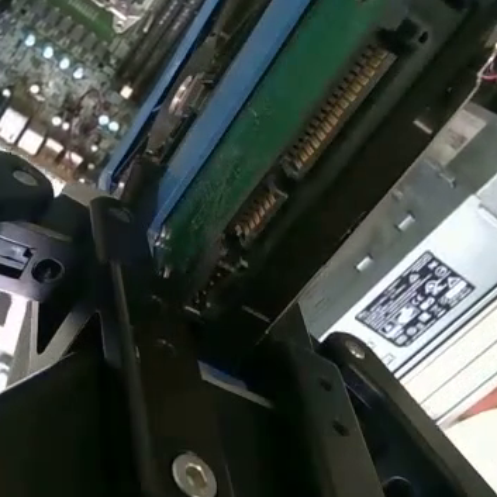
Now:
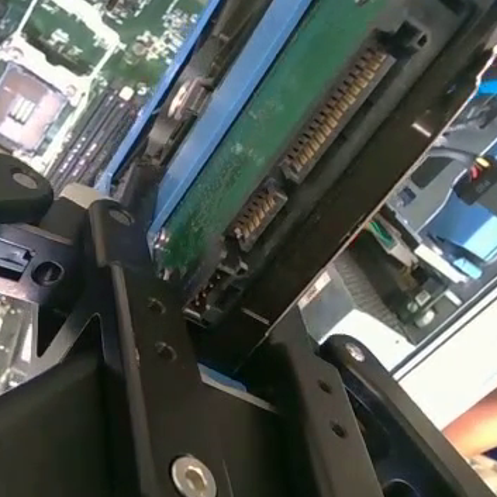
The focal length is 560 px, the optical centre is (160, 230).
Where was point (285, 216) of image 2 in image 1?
moved
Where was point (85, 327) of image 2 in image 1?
on the gripper
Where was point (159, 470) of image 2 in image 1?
on the gripper
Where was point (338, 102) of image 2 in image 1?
moved
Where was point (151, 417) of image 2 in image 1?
on the gripper
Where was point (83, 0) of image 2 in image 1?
out of view
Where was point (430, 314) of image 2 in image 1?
out of view
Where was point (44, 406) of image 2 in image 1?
on the gripper
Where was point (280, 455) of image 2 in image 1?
on the gripper
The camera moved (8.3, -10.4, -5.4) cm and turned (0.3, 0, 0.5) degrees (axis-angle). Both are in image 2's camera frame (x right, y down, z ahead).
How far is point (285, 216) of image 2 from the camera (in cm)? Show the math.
In image 1: it moved, so can't triangulate
Estimated depth ~ 9.9 cm
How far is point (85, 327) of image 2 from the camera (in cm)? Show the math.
In image 1: it moves with the camera, so can't triangulate
Estimated depth ~ 9.6 cm
